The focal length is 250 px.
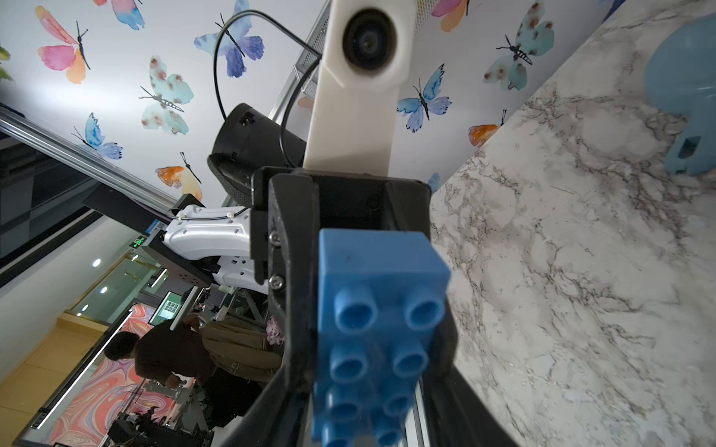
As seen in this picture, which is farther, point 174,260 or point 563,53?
point 563,53

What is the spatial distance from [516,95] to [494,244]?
0.37 meters

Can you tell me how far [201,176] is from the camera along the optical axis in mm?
642

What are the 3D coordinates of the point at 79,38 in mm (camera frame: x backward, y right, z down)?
(-494, -554, -338)

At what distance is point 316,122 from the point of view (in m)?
0.12

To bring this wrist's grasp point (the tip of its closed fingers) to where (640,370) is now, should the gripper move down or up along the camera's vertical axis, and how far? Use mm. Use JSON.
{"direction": "down", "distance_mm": 71}

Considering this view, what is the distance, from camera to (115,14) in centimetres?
47.8

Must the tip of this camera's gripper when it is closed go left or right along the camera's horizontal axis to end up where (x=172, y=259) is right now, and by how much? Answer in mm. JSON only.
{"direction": "left", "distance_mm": 249}

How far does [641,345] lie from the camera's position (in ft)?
0.74

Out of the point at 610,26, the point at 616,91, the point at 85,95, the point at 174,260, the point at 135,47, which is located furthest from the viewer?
the point at 85,95

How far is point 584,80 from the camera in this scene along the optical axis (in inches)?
16.13

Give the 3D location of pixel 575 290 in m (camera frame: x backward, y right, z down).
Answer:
(-0.285, 0.245, 0.073)

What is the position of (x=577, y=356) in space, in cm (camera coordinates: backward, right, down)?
(-25.7, 22.4, 12.9)

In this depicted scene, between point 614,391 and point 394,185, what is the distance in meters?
0.29

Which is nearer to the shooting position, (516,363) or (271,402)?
(271,402)

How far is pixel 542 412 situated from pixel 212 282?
0.44 meters

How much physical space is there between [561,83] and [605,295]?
36.9cm

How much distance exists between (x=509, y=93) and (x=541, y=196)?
12.06 inches

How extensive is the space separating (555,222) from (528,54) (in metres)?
0.39

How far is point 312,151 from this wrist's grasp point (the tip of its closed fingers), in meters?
0.09

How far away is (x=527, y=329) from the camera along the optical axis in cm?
30.6

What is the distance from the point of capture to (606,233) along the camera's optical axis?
0.29 metres

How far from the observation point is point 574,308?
0.28 m

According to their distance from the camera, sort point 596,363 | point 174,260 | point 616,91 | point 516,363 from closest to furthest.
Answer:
point 596,363 → point 516,363 → point 174,260 → point 616,91

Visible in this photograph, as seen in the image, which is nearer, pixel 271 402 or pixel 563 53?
pixel 271 402

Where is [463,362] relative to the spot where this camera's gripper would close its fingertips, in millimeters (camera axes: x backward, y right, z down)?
(-256, 144, 133)

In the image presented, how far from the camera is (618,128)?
331 millimetres
